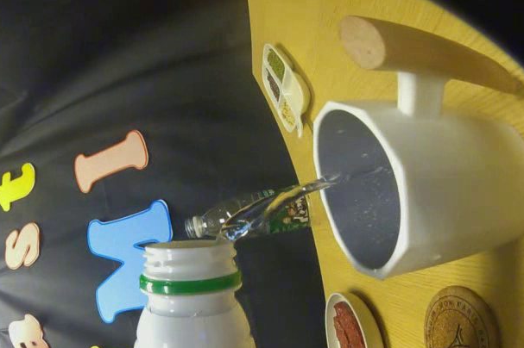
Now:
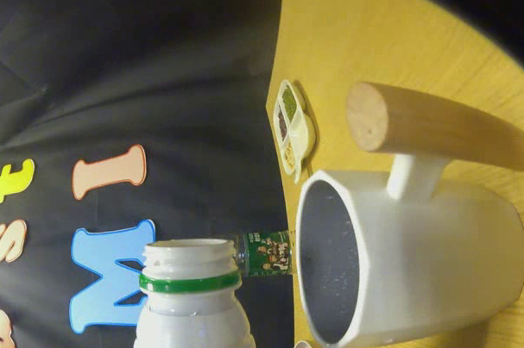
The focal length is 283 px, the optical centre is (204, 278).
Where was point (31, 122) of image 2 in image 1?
[20, 128]
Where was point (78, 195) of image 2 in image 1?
[84, 189]
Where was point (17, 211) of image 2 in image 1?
[26, 215]
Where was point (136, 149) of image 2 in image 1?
[133, 134]
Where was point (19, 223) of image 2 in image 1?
[30, 226]
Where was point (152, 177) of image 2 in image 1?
[154, 158]
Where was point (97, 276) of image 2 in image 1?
[118, 263]
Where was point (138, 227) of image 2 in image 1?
[151, 209]
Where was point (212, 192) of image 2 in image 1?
[218, 164]
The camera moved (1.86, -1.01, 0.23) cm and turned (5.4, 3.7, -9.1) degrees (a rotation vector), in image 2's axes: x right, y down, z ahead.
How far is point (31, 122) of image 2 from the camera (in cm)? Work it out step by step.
Same point in image 1: (20, 128)
Lens distortion: too large to triangulate
Depth ≈ 82.1 cm
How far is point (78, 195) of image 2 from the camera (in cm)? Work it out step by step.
Same point in image 1: (84, 189)
Lens distortion: too large to triangulate
Depth ≈ 81.0 cm
